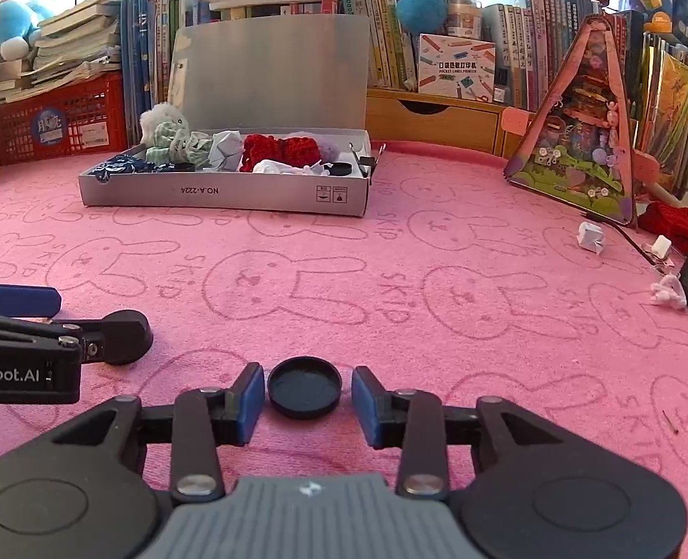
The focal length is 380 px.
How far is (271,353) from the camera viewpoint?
0.626ft

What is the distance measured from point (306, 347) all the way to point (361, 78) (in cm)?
43.8

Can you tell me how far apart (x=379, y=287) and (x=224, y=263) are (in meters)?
0.11

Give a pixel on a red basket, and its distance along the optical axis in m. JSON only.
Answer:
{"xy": [61, 125], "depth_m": 0.541}

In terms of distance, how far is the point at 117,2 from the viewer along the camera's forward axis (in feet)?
1.47

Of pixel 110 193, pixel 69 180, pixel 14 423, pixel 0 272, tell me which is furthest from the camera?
pixel 69 180

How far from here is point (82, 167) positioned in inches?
19.34

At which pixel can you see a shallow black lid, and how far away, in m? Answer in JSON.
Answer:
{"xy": [304, 386], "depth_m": 0.151}

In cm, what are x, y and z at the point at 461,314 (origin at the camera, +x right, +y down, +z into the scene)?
(7.1, 2.1, 22.7)

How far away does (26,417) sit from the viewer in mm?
131

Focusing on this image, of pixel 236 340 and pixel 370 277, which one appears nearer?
pixel 236 340

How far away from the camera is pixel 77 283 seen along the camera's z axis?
0.739 ft

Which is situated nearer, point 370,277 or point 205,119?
point 370,277

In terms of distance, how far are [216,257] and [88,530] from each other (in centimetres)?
23.8

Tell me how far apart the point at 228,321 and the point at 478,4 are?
57.5 cm

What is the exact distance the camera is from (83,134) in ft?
1.80

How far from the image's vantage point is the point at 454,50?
48.6 centimetres

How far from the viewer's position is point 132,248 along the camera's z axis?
0.888ft

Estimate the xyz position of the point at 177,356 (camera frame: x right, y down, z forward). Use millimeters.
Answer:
(-84, 39, 181)
